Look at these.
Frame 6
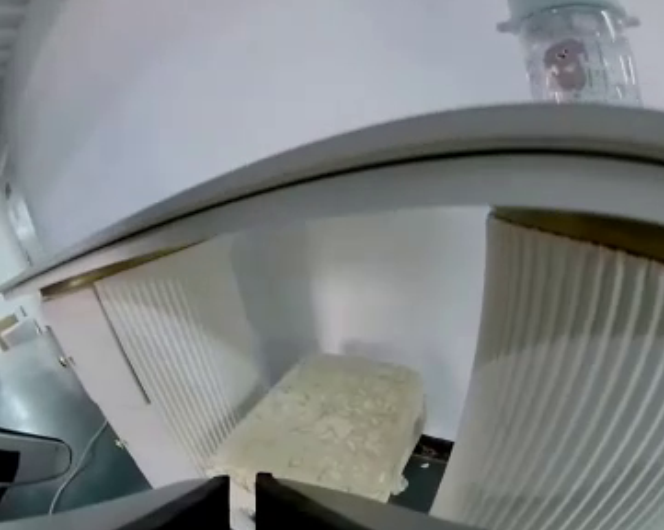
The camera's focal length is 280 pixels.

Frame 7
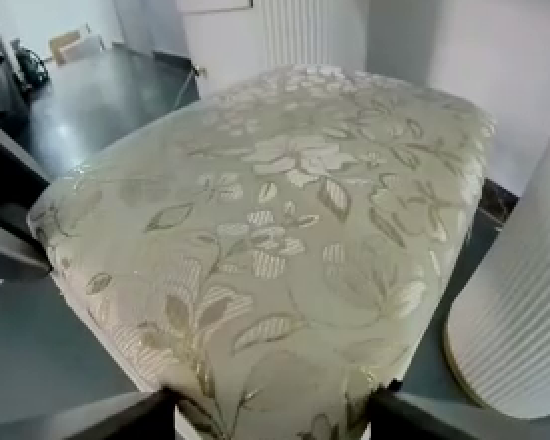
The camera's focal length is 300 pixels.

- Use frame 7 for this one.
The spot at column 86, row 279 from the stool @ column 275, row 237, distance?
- 3.1 in.
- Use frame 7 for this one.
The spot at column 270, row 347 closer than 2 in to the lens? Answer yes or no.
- No.
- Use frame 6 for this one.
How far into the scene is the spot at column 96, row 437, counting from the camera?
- 28.4 in.
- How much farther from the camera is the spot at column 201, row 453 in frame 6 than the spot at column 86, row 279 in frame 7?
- 11.7 in.
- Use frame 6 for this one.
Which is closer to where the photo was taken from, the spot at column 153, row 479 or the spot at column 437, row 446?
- The spot at column 153, row 479.
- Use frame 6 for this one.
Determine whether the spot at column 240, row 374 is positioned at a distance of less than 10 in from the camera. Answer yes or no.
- No.
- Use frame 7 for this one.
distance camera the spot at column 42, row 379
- 17.8 in.
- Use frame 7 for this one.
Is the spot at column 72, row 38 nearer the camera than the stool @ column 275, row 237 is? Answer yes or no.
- No.
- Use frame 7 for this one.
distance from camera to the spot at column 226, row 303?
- 3.8 in.
